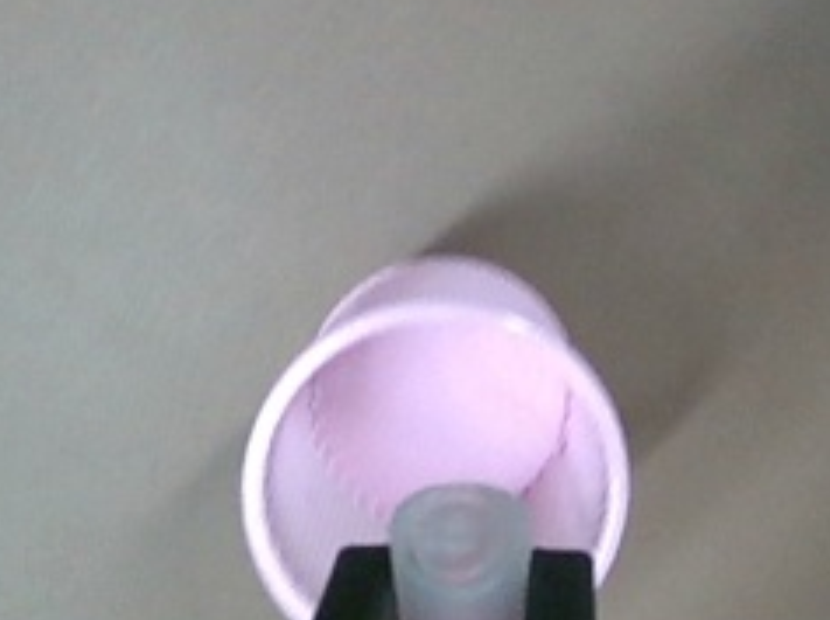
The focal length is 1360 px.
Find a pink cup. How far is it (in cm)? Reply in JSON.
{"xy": [439, 380], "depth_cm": 40.6}
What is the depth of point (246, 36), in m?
0.40
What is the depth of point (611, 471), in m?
0.32
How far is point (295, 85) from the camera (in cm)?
40.2
